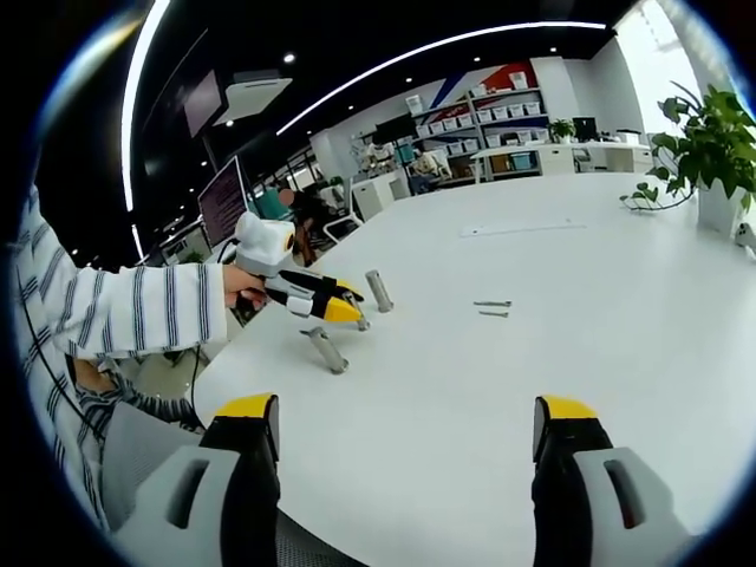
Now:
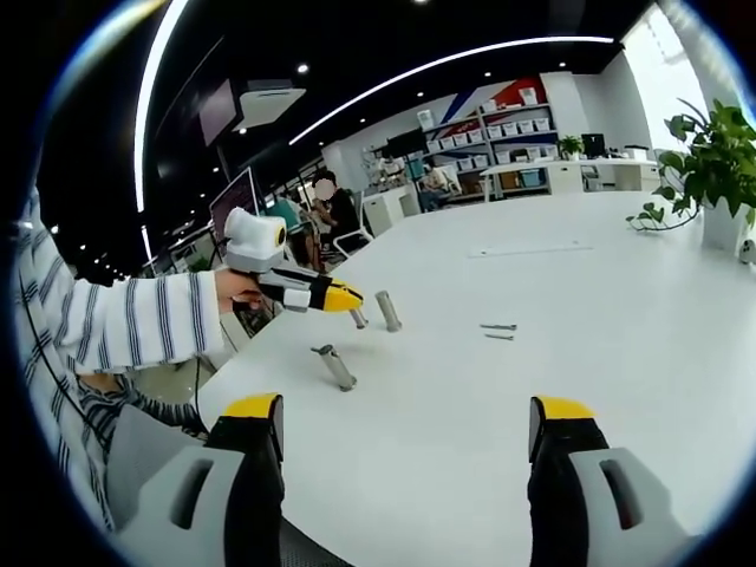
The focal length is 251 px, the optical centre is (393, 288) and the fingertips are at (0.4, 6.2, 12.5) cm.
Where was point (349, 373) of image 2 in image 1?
[340, 356]
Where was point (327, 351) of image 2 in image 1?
[317, 333]
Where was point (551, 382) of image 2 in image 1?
[546, 361]
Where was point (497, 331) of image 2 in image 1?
[491, 308]
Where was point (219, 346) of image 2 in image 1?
[222, 334]
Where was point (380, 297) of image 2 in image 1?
[371, 276]
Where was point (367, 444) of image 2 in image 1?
[361, 428]
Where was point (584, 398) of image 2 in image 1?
[580, 385]
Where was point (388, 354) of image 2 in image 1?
[380, 336]
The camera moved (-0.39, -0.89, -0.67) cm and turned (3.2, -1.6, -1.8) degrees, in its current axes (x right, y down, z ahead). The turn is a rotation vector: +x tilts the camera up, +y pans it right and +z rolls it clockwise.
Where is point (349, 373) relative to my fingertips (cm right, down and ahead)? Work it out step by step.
Same point in image 1: (340, 356)
Lens distortion: small
With the camera's turn undone = (340, 356) rotated by (-3.2, 1.6, 1.8) degrees = (344, 369)
Disparity in x = 344 − 349 = -5 px, too small to triangulate
Estimated depth ≈ 30.1 cm
Right of the camera ≈ -5.7 cm
Down from the camera ≈ 10.8 cm
From the fingertips = (right, down, depth) − fingertips = (-5.7, 10.8, 30.1) − (0.4, 6.2, 12.5) = (-6.1, 4.6, 17.6) cm
Between the fingers? no
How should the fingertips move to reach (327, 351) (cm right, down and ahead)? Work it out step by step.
Same point in image 1: (317, 333)
Lens distortion: small
With the camera's turn undone = (317, 333) rotated by (-3.2, 1.6, 1.8) degrees = (322, 345)
Disparity in y = 345 − 351 = -6 px, too small to triangulate
Estimated depth ≈ 27.9 cm
Right of the camera ≈ -7.7 cm
Down from the camera ≈ 7.4 cm
From the fingertips = (right, down, depth) − fingertips = (-7.7, 7.4, 27.9) − (0.4, 6.2, 12.5) = (-8.1, 1.2, 15.4) cm
Between the fingers? no
